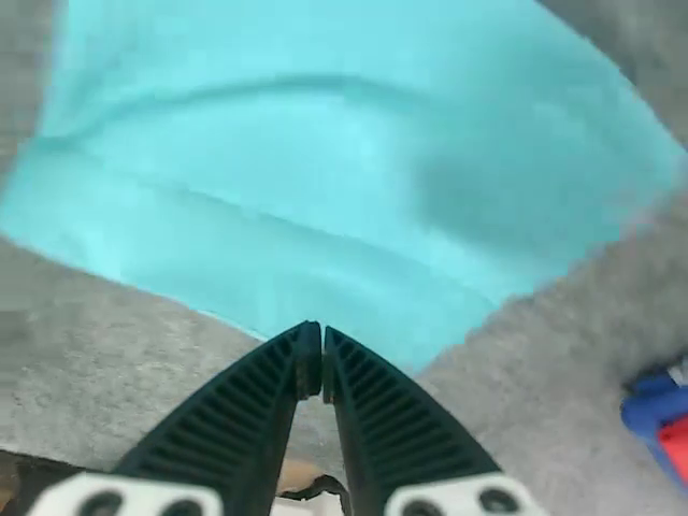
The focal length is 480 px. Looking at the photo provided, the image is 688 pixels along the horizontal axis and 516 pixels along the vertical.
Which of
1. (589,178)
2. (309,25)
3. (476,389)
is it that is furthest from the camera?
(476,389)

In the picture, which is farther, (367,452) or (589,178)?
(589,178)

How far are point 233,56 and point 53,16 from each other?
0.195ft

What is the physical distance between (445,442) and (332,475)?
199 millimetres

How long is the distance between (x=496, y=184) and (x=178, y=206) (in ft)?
0.395

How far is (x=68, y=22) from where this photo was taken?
0.510 feet

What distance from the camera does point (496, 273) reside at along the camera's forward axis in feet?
0.649

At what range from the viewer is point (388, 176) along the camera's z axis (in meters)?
0.178

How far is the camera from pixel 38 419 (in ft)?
0.816

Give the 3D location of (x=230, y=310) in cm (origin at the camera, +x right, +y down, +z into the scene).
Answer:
(-5.4, 2.3, 21.2)

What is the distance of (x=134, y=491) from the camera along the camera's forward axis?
0.071 m

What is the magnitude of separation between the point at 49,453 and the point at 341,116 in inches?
9.47

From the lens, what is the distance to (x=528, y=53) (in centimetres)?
15.5

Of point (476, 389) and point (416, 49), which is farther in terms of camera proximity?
point (476, 389)

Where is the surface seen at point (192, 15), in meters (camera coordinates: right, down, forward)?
(-0.050, -0.075, 0.151)

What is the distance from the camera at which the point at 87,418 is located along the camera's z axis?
0.249 m

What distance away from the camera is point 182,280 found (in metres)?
0.205

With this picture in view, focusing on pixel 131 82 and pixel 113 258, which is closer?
pixel 131 82

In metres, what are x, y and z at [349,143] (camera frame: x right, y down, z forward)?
(-0.002, -0.041, 0.172)

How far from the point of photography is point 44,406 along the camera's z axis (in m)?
0.244

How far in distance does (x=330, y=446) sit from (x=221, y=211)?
140mm

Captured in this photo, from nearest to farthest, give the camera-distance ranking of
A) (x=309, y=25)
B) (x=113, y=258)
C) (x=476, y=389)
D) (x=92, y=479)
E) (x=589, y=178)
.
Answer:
1. (x=92, y=479)
2. (x=309, y=25)
3. (x=589, y=178)
4. (x=113, y=258)
5. (x=476, y=389)

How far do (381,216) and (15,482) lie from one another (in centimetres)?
25.4
